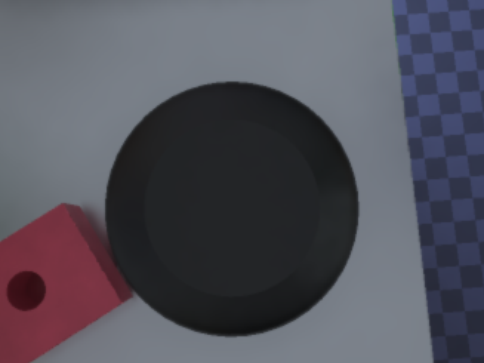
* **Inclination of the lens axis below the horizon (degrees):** 85
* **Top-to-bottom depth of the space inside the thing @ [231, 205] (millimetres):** 20
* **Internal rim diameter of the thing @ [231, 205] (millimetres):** 240
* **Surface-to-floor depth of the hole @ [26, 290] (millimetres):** 54
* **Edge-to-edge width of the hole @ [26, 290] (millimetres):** 35
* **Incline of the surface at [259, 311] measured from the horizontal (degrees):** 30
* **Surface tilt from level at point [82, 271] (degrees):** 0
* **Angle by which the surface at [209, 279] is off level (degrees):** 0
